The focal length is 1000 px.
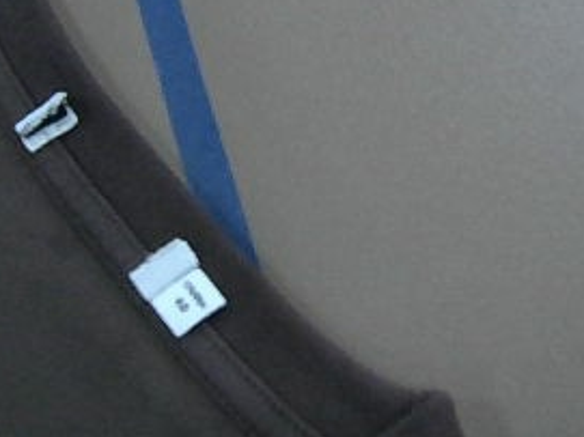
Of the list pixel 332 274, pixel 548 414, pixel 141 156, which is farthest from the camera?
pixel 141 156

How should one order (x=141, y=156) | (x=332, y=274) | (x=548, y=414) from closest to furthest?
(x=548, y=414) < (x=332, y=274) < (x=141, y=156)

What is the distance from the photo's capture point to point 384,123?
0.694 ft

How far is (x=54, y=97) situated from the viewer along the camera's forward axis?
235mm

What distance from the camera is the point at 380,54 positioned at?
0.217 m

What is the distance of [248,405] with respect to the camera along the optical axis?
7.84 inches

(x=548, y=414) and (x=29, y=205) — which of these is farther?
(x=29, y=205)

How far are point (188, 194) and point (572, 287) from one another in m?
0.084

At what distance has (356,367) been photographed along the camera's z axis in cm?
19.5

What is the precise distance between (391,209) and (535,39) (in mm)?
48

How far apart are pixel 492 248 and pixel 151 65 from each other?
0.300 feet

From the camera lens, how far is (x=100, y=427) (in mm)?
208

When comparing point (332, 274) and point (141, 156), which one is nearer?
point (332, 274)

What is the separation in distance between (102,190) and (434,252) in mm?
76

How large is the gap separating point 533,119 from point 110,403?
0.341 ft

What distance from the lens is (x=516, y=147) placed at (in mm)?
201

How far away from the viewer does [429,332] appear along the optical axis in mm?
194

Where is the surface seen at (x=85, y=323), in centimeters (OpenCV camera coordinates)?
(-4.3, 2.2, 21.6)

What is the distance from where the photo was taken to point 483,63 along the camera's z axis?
210mm

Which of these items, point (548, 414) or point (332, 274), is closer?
point (548, 414)

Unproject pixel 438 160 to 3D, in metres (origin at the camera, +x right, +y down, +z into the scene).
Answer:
(0.030, -0.012, 0.205)

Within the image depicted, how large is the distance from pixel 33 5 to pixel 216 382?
10.8 centimetres

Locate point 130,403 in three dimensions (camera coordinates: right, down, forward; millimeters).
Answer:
(-32, 37, 207)
